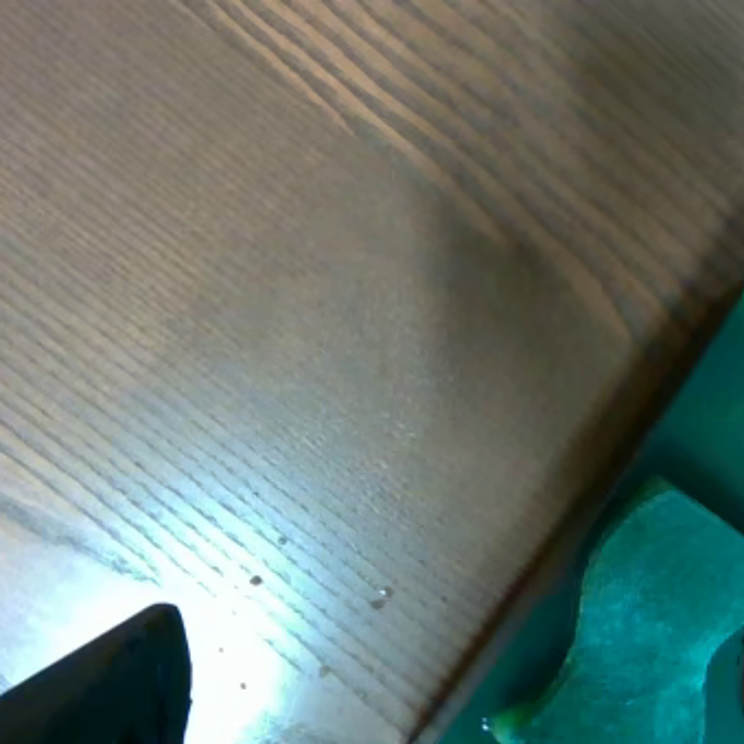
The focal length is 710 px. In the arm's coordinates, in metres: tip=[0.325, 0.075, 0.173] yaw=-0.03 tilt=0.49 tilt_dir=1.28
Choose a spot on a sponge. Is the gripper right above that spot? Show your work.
Sponge: pixel (683, 580)
Spot straight below the gripper: (397, 490)
Error right in the picture ≈ 0.104 m
Error up in the picture ≈ -0.030 m
Picture right, in the arm's axes = (cos(yaw), sin(yaw)) = (cos(-0.03), sin(-0.03)) = (1.000, -0.030)
Picture up, in the arm's axes = (-sin(yaw), cos(yaw)) = (0.030, 1.000)
Move = error right · picture right + error up · picture up = 0.104 · (1.000, -0.030) + (-0.030) · (0.030, 1.000) = (0.103, -0.033) m
New position = tip + move = (0.325, 0.075) + (0.103, -0.033) = (0.428, 0.042) m
Length of the move = √(0.103² + (-0.033)²) = 0.108 m
Lined up (within 0.02 m)? 0.108 ≥ 0.02, so no
